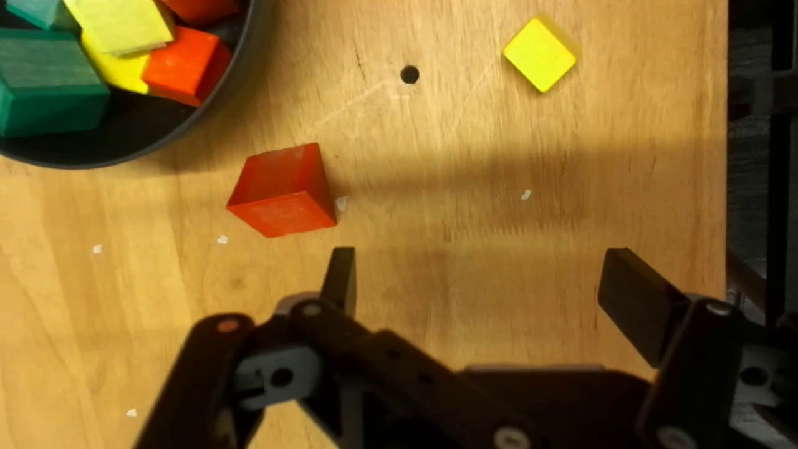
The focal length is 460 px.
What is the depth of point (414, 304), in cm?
25.6
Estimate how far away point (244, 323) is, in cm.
10.7
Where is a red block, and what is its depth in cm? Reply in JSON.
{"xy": [185, 64], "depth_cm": 21.7}
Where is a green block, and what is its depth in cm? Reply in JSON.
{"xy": [52, 93], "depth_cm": 19.5}
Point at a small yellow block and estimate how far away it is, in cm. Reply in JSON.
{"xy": [540, 55], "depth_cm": 20.7}
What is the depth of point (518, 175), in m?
0.238
